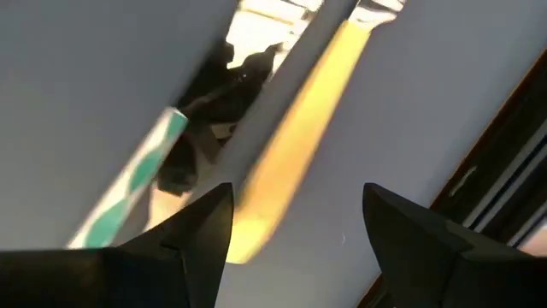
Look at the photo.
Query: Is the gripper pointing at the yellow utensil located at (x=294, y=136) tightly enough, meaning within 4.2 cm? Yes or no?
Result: Yes.
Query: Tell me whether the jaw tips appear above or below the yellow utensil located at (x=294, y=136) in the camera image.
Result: Below.
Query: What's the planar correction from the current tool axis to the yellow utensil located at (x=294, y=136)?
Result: 0.1 cm to the left; 2.2 cm up.
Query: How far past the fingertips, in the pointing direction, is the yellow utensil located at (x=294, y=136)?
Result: 1.5 cm.
